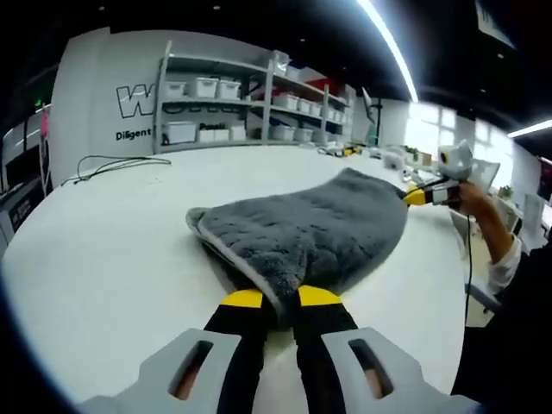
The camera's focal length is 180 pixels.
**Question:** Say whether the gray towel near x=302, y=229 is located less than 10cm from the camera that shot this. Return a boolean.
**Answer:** false

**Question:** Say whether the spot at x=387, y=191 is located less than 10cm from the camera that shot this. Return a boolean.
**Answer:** false

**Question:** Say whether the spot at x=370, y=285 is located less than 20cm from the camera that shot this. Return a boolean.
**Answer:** true

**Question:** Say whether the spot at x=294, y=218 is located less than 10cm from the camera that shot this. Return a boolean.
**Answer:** false

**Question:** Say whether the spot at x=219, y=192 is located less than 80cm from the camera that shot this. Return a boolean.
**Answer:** true

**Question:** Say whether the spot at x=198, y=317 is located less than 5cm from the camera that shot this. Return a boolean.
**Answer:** false

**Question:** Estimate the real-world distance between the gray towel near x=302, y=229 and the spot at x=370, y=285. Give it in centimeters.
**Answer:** 8.4cm

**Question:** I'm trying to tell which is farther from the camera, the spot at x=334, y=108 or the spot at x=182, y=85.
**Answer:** the spot at x=334, y=108

